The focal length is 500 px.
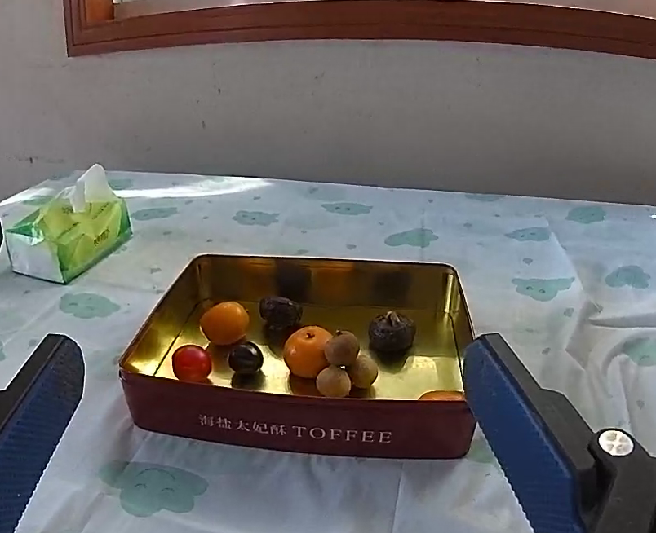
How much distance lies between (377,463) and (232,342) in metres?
0.162

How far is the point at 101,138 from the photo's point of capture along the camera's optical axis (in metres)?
0.974

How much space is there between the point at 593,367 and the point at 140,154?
2.965 feet

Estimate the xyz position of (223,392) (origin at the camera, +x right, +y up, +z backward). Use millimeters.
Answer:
(-61, -77, -292)

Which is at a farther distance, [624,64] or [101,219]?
[624,64]

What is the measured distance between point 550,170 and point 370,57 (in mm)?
352

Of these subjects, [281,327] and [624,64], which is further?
[624,64]

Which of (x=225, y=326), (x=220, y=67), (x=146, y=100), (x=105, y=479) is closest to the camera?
(x=105, y=479)

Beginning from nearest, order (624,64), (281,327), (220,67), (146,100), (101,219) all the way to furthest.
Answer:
(281,327) → (101,219) → (624,64) → (220,67) → (146,100)

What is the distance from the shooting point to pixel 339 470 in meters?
0.298

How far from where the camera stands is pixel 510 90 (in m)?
0.728

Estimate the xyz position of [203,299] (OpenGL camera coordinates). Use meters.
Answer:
(-0.116, -0.032, -0.464)

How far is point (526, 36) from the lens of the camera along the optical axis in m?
0.677

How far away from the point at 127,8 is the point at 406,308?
882mm

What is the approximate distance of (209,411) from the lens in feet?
0.987

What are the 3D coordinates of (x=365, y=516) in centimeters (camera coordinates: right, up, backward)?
(2.4, -14.5, -26.6)

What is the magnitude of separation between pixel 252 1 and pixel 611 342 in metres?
0.761

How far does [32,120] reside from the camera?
100.7 cm

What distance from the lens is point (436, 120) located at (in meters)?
0.782

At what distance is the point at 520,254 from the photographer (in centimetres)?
55.1

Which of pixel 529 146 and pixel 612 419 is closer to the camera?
pixel 612 419

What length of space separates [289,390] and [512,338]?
196mm

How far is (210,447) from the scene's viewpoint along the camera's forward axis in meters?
0.312
